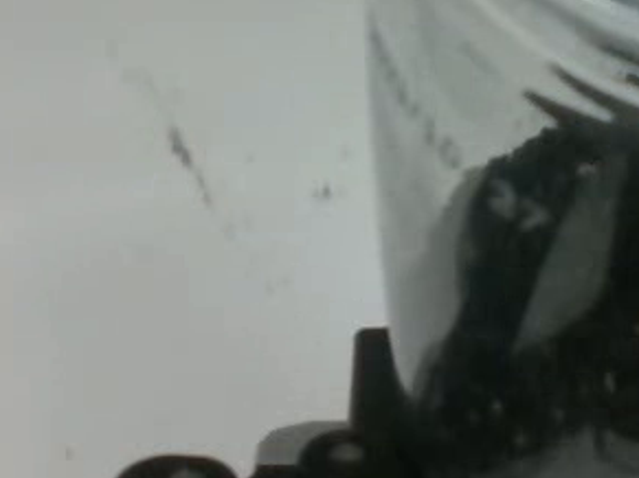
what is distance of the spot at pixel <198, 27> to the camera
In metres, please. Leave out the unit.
0.54

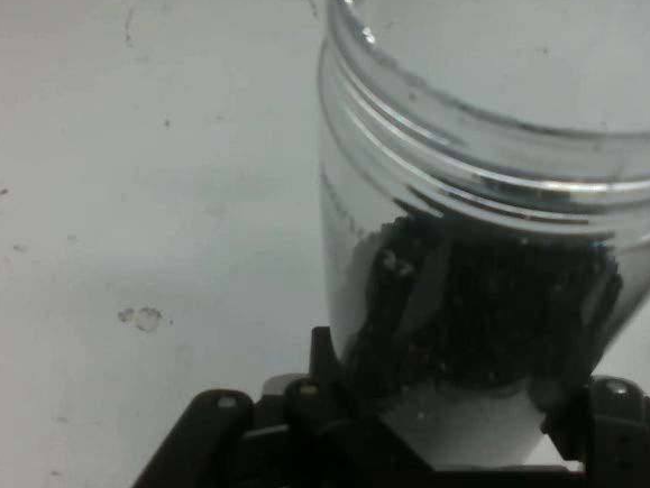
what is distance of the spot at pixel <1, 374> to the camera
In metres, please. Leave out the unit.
0.32

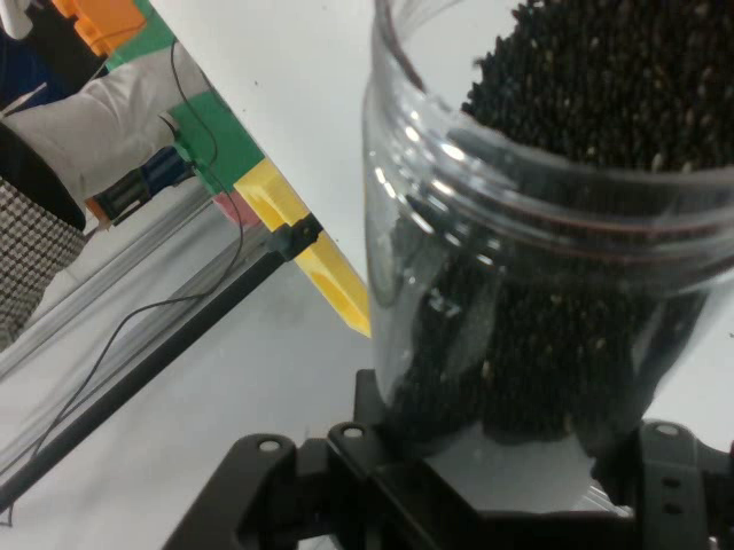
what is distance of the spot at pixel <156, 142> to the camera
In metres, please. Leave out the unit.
2.01

